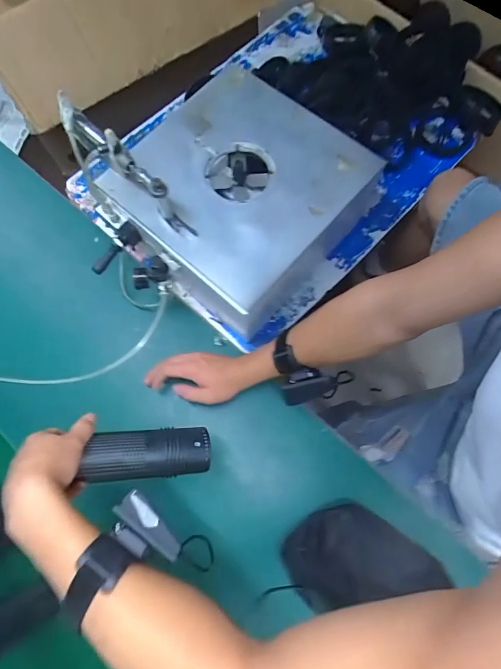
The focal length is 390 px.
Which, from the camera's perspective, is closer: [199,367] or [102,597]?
[102,597]

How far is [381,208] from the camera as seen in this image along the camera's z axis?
73.3 centimetres

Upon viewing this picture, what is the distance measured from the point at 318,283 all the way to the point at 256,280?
20.5 centimetres

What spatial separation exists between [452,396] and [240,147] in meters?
0.496

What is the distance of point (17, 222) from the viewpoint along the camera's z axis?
67.5cm

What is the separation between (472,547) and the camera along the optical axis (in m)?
0.560

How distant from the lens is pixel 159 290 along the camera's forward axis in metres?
0.560

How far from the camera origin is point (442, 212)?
0.695 meters

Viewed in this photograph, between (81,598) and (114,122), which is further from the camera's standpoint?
(114,122)

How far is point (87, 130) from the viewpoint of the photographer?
515 millimetres

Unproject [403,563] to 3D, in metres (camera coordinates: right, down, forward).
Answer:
(0.201, 0.302, 0.530)

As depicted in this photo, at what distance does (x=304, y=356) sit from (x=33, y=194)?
0.567 meters

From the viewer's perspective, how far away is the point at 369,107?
0.748 meters

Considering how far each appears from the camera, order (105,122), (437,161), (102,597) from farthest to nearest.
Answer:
(105,122), (437,161), (102,597)

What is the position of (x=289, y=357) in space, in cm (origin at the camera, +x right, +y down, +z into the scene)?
(5.2, 3.0, 52.3)

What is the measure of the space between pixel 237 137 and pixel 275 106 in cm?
9.4

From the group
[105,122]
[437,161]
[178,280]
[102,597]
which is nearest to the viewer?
[102,597]

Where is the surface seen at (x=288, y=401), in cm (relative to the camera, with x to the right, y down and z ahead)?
(5.1, 9.3, 54.6)

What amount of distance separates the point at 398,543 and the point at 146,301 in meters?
0.514

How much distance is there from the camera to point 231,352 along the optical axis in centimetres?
65.7

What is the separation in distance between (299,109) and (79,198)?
427mm

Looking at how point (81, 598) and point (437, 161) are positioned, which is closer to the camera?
point (81, 598)

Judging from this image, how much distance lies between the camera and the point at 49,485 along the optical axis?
12.89 inches
